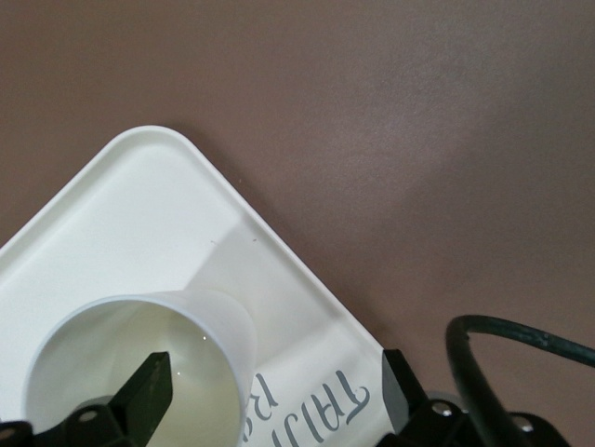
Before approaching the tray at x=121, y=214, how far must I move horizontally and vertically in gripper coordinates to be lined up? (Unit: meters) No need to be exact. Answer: 0.09 m to the left, 0.06 m up
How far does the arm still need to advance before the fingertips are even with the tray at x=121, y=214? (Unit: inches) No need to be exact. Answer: 2 in
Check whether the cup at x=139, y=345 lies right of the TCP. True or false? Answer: false
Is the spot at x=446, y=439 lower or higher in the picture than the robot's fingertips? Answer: lower
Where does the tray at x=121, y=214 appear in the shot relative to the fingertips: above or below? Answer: above
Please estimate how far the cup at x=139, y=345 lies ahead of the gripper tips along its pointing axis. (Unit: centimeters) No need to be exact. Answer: 2 cm
